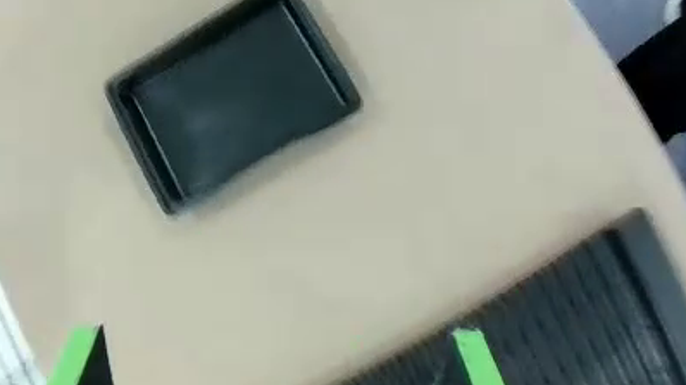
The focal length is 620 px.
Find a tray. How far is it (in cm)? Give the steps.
Position in the image: (254, 82)
Endpoints: (191, 27), (263, 155)
Span in pixels = √((263 − 191)² + (155 − 27)²) = 147 px
True span ≈ 12.7 cm
Depth = focal length × true span ÷ span in pixels = 620 × 12.7 ÷ 147 = 53.6 cm
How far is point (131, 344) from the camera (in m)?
0.542
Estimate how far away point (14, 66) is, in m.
0.598
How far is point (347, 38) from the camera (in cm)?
52.2
